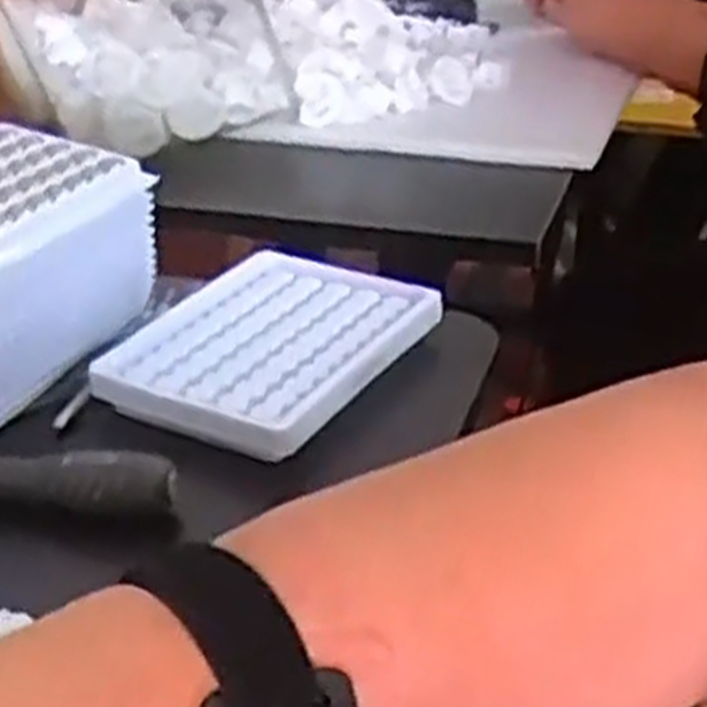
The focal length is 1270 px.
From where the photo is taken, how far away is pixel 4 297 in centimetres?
46.9

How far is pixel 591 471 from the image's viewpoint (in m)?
0.313

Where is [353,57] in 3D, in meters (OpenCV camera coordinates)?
(0.000, -0.188, 0.802)

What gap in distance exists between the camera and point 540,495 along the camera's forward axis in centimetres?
30.5

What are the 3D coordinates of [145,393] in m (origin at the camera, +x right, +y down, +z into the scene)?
(-0.083, 0.016, 0.501)

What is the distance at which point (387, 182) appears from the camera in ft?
2.480

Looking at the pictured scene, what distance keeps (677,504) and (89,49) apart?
50.0cm

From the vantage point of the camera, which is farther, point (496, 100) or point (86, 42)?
point (496, 100)

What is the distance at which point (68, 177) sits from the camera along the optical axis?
0.521 metres

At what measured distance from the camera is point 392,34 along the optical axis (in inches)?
32.95

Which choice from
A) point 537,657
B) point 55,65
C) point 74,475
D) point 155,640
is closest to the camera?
point 155,640

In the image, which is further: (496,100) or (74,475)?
(496,100)

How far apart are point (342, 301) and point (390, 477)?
0.813ft

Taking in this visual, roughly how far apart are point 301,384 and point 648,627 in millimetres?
228

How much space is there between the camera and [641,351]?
1105 millimetres

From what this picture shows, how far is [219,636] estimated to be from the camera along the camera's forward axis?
271 mm

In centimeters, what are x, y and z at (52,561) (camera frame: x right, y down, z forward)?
(-11.3, 7.8, 47.2)

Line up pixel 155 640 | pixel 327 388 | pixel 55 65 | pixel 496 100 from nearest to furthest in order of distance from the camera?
pixel 155 640 → pixel 327 388 → pixel 55 65 → pixel 496 100

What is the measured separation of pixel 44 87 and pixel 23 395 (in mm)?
256

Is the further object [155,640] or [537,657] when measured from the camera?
[537,657]

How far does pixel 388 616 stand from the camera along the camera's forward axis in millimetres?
281
